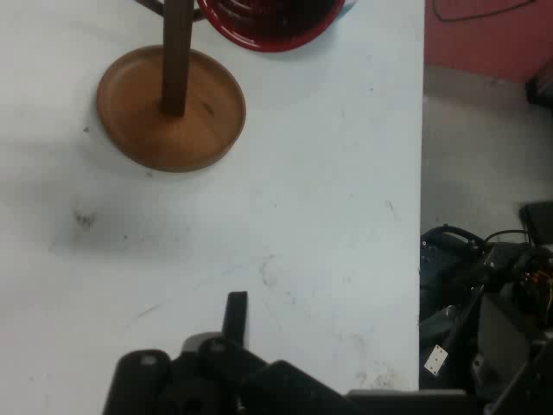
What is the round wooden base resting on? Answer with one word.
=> Table
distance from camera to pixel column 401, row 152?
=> ~23.2 inches
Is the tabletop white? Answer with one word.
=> Yes
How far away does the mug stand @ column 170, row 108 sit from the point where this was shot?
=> ~20.6 inches
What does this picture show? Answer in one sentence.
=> A white, smudged tabletop holds a round wooden stand with an upright post and a red container partly in view, with a black gripper at the bottom and dark equipment off to the right.
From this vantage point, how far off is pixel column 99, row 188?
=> ~19.7 inches
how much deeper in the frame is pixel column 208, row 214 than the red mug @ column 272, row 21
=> ~4.7 inches
